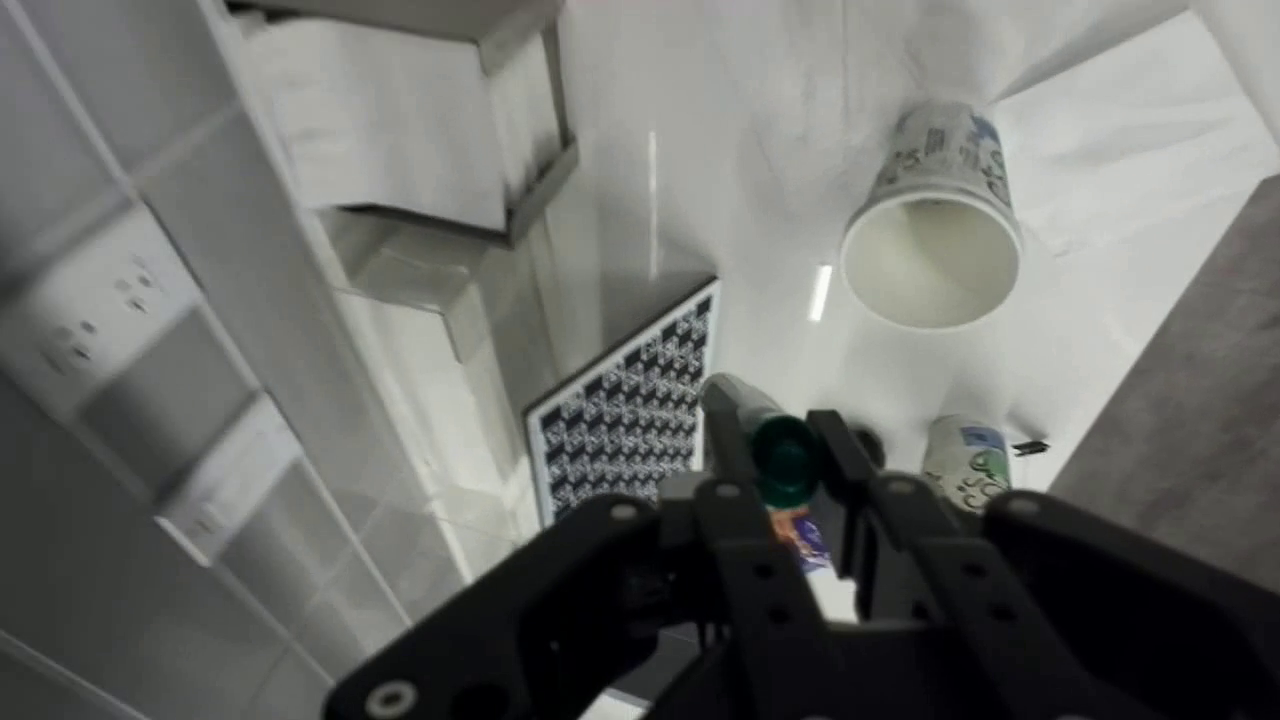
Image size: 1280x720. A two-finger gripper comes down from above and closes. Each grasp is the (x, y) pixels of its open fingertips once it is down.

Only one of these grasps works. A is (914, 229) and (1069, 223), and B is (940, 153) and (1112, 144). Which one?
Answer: A

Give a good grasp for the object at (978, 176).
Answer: [[843, 214], [1026, 223]]

